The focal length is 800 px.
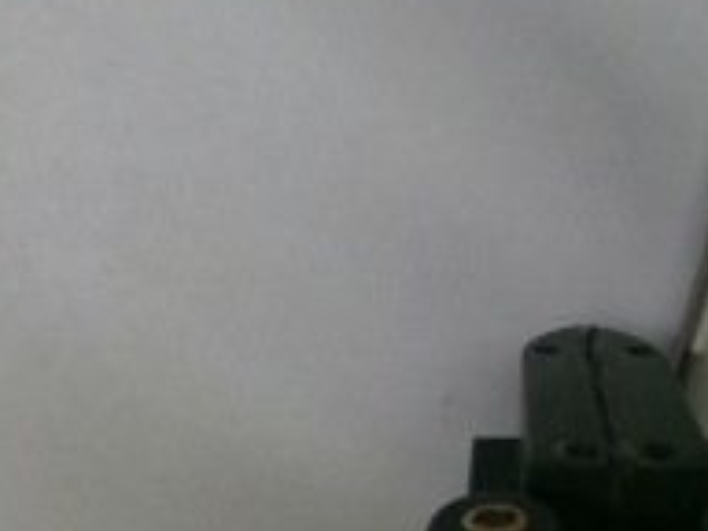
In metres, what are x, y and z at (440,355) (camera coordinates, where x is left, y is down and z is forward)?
(-0.012, 0.012, 0.107)

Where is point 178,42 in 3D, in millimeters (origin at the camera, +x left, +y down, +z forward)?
(23, -30, 118)

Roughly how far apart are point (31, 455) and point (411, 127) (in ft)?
0.221

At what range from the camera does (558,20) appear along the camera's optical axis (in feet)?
0.359

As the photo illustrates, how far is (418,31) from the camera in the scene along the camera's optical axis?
11.3cm

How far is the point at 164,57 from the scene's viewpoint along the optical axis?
118mm

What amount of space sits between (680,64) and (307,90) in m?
0.051

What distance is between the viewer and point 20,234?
11.8 cm

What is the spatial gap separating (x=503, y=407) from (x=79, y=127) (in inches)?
2.71

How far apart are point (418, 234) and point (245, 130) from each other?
27 mm

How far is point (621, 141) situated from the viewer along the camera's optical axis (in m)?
0.106

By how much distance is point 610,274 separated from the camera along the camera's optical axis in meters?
0.105

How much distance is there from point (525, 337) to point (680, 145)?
0.034 m

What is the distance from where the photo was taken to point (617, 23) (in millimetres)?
108

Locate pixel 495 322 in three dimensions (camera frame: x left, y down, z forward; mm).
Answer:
(-19, 8, 107)

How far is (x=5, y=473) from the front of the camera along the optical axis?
115 millimetres

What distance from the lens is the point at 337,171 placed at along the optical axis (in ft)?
0.369

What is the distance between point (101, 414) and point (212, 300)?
21 mm
